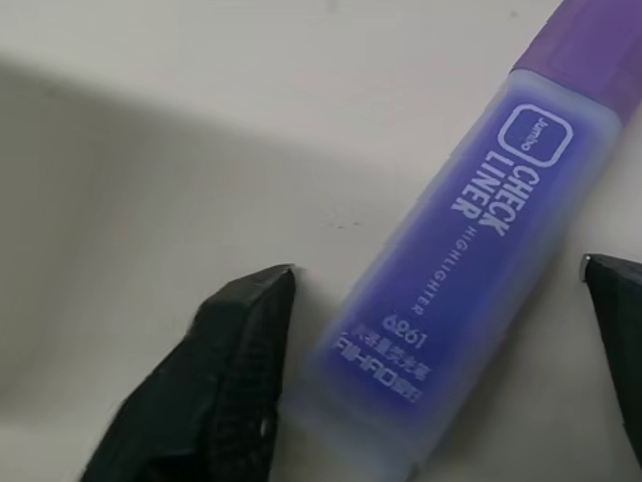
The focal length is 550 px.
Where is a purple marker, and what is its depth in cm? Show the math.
Pixel: (390, 372)
Edges: (433, 181), (549, 257)
Apparent size = √((549 - 433)² + (257 - 181)²) = 139 px
Physical size ≈ 2.3 cm
Depth = focal length · physical size / apparent size = 550 · 2.3 / 139 = 9.1 cm
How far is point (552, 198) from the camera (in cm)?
9.2
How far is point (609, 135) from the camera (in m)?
0.10
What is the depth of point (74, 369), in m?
0.10
